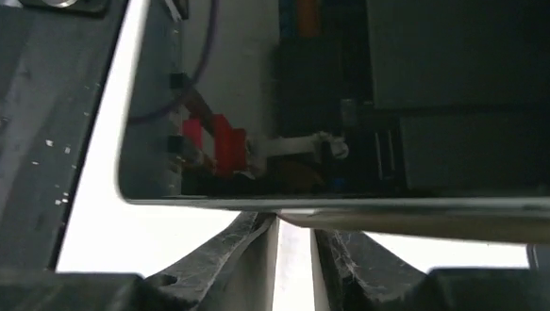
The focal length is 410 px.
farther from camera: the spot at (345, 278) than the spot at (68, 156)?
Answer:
no
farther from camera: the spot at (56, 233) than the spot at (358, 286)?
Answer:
yes
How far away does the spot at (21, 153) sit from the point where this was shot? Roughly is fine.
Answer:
The depth is 30 cm.
